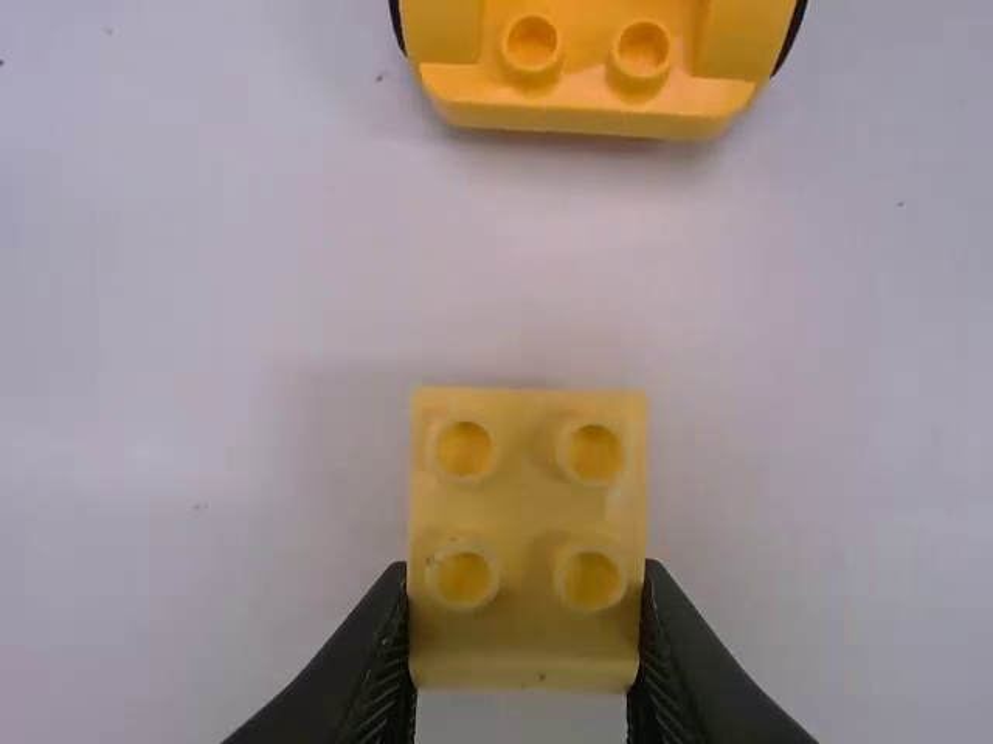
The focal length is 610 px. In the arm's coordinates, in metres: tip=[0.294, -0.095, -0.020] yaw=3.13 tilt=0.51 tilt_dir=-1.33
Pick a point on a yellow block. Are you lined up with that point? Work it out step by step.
Yellow block: pixel (528, 537)
Going straight down, the gripper lands at: (512, 597)
Offset right in the image ≈ 0.004 m
Offset up in the image ≈ 0.013 m
Image right, in the arm's axes = (cos(yaw), sin(yaw)) = (cos(3.13), sin(3.13)) = (-1.000, 0.012)
Image up, in the arm's axes = (-sin(yaw), cos(yaw)) = (-0.012, -1.000)
Move = offset right × image right + offset up × image up = 0.004 × (-1.000, 0.012) + 0.013 × (-0.012, -1.000) = (-0.004, -0.013) m
Target = tip + move = (0.294, -0.095) + (-0.004, -0.013) = (0.290, -0.108) m
Distance to move = √((-0.004)² + (-0.013)²) = 0.014 m
Lined up (within 0.02 m)? 0.014 < 0.02, so yes
